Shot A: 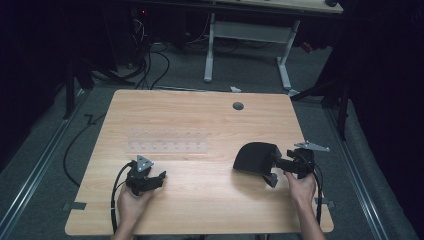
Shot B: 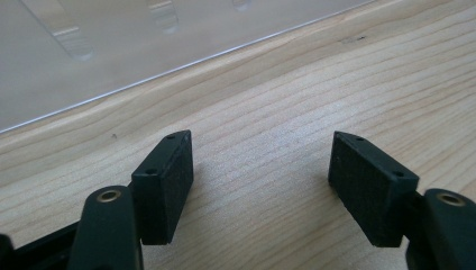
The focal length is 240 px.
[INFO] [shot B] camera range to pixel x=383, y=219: 3 inches.
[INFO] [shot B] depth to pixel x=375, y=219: 3 inches.
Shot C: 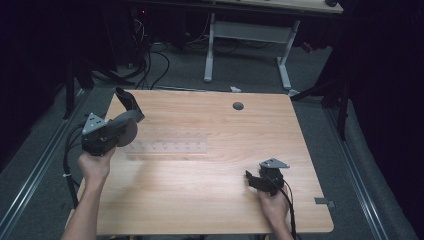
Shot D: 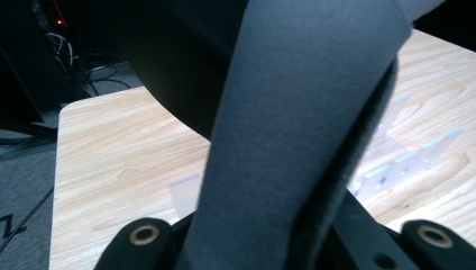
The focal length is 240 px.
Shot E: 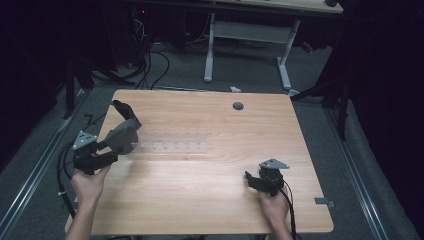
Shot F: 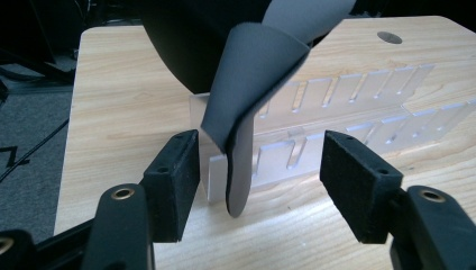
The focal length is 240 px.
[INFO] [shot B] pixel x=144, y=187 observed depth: 3 inches.
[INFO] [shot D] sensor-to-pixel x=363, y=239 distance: 2 inches.
